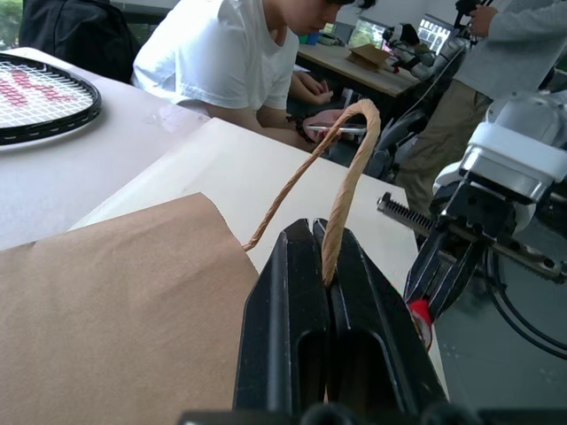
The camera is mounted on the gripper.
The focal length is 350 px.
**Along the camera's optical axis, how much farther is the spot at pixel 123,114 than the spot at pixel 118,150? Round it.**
8 centimeters

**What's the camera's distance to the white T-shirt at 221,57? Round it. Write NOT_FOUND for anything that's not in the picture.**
72 centimeters

